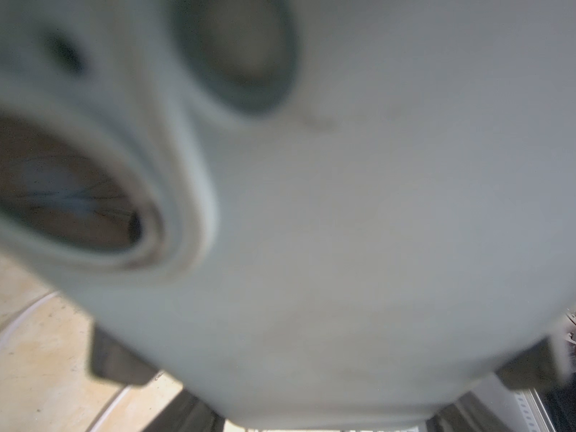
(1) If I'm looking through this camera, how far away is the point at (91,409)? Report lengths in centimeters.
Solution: About 22.0 centimeters
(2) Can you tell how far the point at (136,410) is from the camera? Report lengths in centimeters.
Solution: About 22.9 centimeters
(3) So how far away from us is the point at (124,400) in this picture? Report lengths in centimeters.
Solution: About 23.0 centimeters
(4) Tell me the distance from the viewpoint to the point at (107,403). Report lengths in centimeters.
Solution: About 22.5 centimeters
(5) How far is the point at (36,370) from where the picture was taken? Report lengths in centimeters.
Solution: About 22.2 centimeters
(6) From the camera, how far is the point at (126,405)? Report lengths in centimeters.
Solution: About 22.9 centimeters
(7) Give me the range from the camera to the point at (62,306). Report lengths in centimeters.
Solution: About 25.4 centimeters
